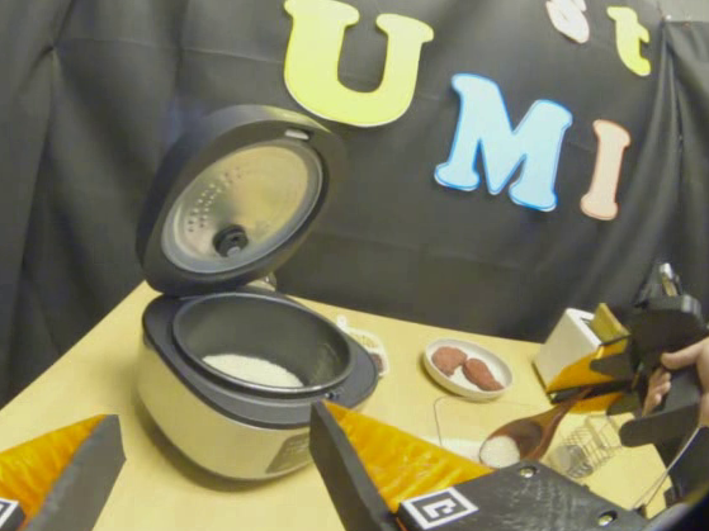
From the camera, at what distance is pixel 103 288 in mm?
897

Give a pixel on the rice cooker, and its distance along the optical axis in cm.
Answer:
[247, 390], 36.9 cm

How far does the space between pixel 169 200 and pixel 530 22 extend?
1082 mm

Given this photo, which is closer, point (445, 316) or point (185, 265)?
point (185, 265)

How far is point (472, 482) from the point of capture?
0.089 m

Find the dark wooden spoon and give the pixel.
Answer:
(526, 435)

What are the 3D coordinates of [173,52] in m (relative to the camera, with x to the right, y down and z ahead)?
(-0.384, -0.561, 0.741)

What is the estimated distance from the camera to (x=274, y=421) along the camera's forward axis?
0.351 m

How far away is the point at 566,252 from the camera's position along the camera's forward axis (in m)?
1.094

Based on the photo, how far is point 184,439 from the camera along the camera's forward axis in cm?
37.2

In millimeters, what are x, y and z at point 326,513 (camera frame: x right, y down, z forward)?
(-2, 340, 407)

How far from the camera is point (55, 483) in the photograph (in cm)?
7.4

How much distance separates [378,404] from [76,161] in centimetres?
88.1

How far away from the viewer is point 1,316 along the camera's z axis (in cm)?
68.8

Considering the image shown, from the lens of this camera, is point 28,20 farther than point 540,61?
No

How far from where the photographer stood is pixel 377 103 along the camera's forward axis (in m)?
0.858

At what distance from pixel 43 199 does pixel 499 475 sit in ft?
3.460

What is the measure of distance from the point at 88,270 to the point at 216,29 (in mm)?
765

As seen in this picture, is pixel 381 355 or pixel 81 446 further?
pixel 381 355
